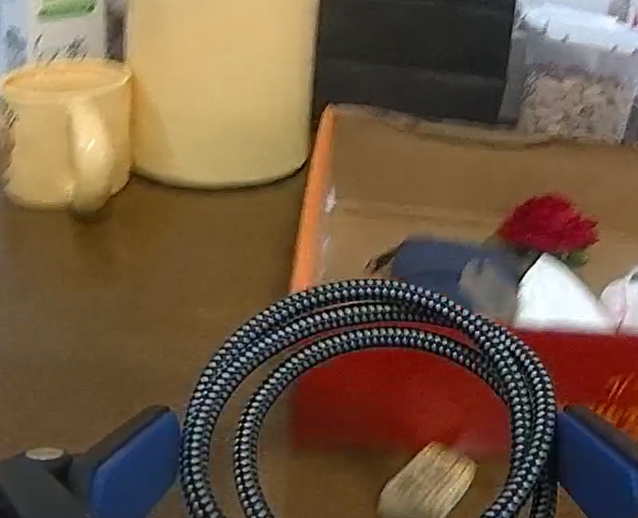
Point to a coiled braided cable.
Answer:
[365,425]

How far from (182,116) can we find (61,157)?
8.8 cm

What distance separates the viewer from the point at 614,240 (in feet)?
1.49

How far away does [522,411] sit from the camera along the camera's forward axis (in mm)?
145

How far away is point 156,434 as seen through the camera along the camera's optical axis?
0.437 ft

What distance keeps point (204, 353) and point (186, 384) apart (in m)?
0.02

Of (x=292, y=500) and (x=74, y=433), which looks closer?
(x=292, y=500)

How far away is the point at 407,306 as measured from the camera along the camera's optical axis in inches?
6.78

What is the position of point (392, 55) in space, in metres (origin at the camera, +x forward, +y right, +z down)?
(0.578, 0.061, -0.173)

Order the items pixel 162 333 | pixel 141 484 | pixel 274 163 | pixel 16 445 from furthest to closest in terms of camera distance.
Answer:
1. pixel 274 163
2. pixel 162 333
3. pixel 16 445
4. pixel 141 484

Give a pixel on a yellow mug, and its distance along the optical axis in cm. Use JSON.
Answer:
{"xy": [65, 133], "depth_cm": 41.2}

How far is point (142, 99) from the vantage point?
18.40 inches

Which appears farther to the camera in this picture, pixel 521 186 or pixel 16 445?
pixel 521 186

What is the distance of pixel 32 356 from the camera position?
30.9 centimetres

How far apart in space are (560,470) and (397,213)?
330 millimetres

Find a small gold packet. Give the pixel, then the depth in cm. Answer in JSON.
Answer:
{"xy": [428, 486], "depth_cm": 24.2}

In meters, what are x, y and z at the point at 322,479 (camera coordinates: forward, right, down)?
(0.258, 0.001, 0.084)

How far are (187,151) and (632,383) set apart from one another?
0.33m

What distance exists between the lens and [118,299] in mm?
357

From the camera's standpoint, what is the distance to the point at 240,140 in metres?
0.47
